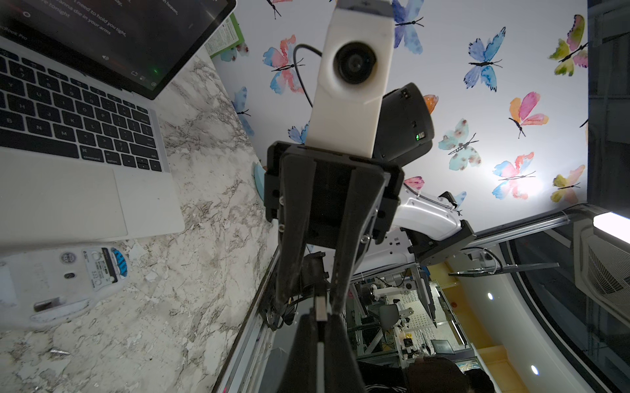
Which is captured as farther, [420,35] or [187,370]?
[420,35]

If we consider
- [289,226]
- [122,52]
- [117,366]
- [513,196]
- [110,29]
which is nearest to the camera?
[289,226]

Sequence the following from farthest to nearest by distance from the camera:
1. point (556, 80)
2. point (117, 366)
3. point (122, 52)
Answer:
point (556, 80)
point (122, 52)
point (117, 366)

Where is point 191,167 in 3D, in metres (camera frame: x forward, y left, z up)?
(0.422, 0.243, 0.059)

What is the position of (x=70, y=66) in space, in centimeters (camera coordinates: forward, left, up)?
(27.0, 30.3, 15.4)

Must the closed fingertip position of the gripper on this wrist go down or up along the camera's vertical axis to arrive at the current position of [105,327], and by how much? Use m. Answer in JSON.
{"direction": "down", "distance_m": 0.076}

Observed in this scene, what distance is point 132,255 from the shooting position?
0.919 ft

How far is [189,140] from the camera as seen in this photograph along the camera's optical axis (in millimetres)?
440

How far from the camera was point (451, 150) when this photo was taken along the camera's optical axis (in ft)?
2.27

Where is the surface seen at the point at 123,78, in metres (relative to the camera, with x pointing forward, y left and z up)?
(0.319, 0.282, 0.165)

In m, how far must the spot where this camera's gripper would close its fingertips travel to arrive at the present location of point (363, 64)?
0.11

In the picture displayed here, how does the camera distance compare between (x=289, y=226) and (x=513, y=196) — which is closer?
(x=289, y=226)

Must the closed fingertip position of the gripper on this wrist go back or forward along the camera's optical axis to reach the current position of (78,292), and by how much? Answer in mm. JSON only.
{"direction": "forward", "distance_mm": 103}

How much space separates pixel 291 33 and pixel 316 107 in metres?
0.65

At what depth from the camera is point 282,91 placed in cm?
69.1

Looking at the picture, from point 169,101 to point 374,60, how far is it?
0.47 metres

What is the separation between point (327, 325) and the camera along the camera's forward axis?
0.272 feet

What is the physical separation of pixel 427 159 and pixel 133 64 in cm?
73.2

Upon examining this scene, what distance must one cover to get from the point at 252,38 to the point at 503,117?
2.502 ft

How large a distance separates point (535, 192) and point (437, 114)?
0.41 meters

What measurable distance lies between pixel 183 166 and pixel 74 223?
0.639ft

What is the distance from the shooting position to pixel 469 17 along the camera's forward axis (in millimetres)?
572

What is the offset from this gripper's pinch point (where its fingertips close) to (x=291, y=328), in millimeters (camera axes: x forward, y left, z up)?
(490, 69, -269)

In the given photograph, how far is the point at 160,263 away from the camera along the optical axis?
0.31m

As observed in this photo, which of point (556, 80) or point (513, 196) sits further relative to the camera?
point (513, 196)

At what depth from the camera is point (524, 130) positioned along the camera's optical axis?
25.50 inches

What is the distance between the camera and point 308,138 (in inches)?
5.23
